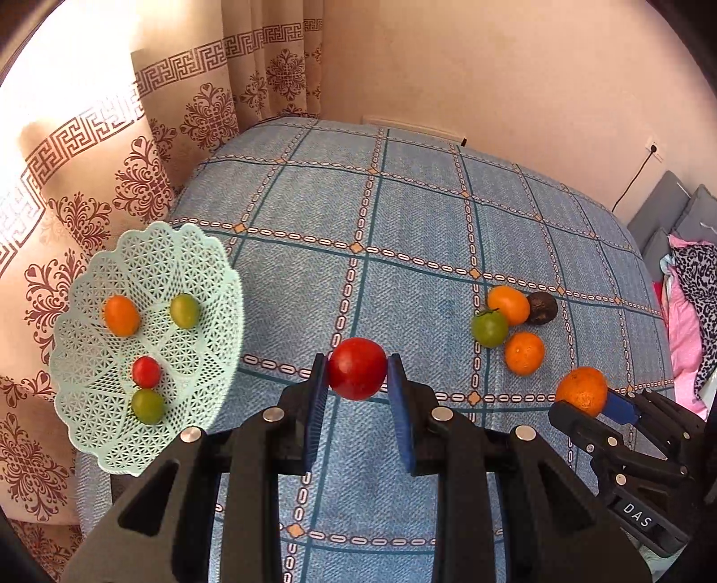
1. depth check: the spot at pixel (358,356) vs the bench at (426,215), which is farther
The bench at (426,215)
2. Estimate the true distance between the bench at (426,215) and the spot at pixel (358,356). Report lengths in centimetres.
23.2 centimetres
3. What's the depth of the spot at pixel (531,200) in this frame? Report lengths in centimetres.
35.7 centimetres
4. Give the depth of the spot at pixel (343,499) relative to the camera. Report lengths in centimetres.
16.1 centimetres
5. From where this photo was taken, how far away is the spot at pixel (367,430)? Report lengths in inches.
7.5 inches
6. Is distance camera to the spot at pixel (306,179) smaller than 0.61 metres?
Yes
